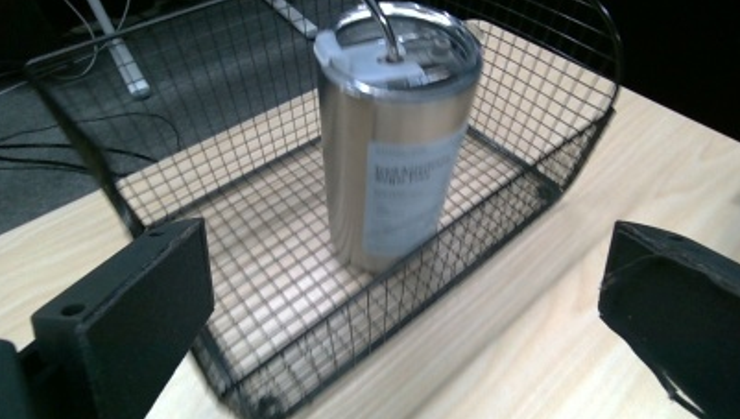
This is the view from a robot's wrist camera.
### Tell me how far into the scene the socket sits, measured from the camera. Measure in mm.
not in this picture

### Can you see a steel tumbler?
yes

